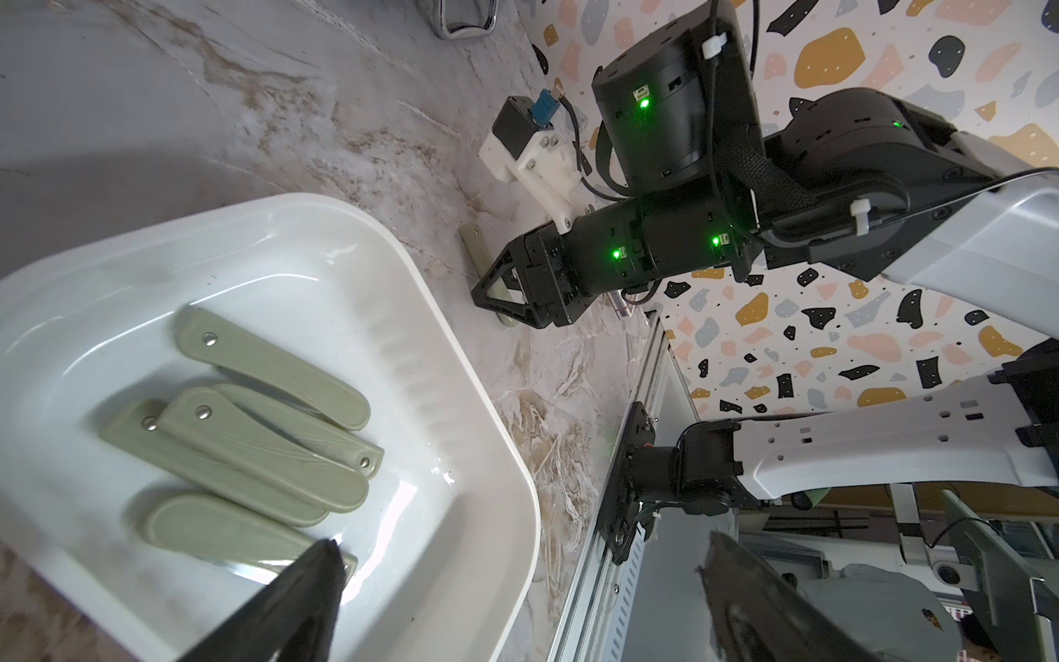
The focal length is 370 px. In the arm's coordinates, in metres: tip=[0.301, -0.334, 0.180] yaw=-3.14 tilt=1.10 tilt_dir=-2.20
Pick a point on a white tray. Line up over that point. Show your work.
White tray: pixel (292, 265)
Where the gripper would land: (295, 520)
Offset right in the picture ~ -0.025 m
Offset up in the picture ~ 0.127 m
Picture right, in the arm's axes = (cos(yaw), sin(yaw)) = (cos(-3.14), sin(-3.14)) = (-1.000, -0.002)
Picture up, in the arm's axes = (-sin(yaw), cos(yaw)) = (0.002, -1.000)
Move = offset right * picture right + offset up * picture up = -0.025 * (-1.000, -0.002) + 0.127 * (0.002, -1.000) = (0.025, -0.127) m
New position = tip + move = (0.301, -0.334) + (0.025, -0.127) = (0.326, -0.461) m
Length of the move = sqrt(0.025**2 + (-0.127)**2) = 0.129 m
Lined up before moving (within 0.02 m)? 0.129 >= 0.02, so no
